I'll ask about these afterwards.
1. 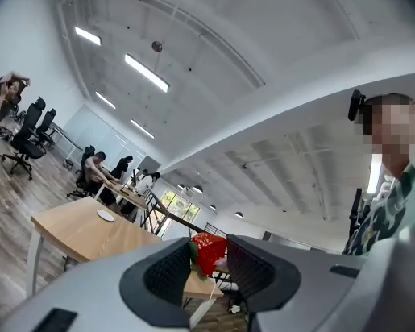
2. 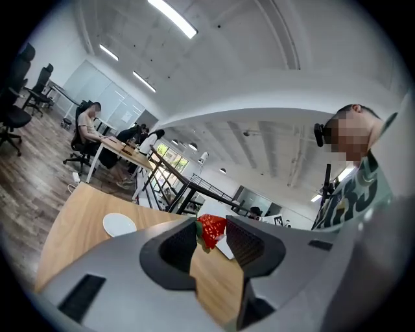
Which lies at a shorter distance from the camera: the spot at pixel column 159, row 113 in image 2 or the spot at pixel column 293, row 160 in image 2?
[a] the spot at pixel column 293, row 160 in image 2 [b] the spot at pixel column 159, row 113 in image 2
a
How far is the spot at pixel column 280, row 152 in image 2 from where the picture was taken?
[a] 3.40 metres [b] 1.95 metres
a
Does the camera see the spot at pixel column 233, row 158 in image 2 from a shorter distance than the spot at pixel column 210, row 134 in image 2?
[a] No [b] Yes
a
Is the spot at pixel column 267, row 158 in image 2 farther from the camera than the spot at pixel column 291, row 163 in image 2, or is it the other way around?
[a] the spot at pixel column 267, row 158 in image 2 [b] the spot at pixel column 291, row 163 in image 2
a
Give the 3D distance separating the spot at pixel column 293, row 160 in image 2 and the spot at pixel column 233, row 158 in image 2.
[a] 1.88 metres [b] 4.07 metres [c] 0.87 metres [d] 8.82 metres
b
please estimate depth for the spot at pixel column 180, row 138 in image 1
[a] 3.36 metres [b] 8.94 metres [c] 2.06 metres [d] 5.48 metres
d
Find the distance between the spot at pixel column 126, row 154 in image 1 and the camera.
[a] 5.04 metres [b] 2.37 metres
a
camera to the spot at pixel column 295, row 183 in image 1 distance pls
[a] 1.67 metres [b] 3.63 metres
b
